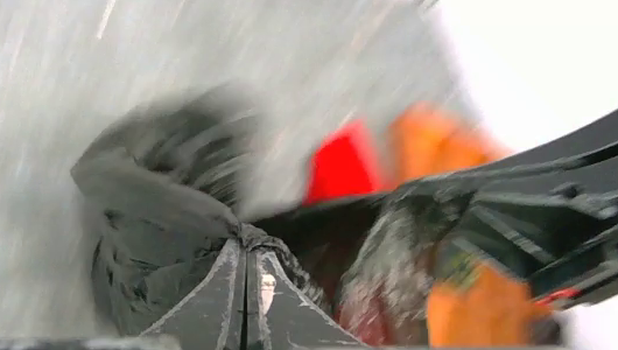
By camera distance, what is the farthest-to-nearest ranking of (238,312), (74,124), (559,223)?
(74,124)
(559,223)
(238,312)

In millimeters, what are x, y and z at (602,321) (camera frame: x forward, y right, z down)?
(811, 444, 224)

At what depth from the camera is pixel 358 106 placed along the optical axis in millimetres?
761

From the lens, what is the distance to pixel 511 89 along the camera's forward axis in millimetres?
907

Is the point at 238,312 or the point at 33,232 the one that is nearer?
the point at 238,312

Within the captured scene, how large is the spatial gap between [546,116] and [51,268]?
0.77 metres

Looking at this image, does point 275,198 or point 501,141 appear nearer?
point 275,198

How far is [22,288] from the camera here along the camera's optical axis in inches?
15.91

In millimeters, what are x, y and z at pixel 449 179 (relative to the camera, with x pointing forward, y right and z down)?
(272, 72, 2)

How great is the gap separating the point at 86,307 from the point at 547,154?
0.38m

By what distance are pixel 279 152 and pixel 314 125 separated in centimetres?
8.2

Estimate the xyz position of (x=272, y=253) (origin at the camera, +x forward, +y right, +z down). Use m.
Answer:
(0.127, -0.010, 0.020)

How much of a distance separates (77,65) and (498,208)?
1.480 ft

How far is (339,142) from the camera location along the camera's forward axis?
0.70 m

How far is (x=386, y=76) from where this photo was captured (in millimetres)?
835

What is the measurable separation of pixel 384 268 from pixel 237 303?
0.18 meters

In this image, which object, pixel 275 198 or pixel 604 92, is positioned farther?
pixel 604 92

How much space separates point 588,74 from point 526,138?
0.13 meters

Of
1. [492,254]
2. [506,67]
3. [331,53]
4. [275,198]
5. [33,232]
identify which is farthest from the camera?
[506,67]

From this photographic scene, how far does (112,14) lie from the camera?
1.890 feet

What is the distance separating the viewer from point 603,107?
79.9cm

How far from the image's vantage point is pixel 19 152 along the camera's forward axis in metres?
0.45

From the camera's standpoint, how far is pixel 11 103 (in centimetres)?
46.2
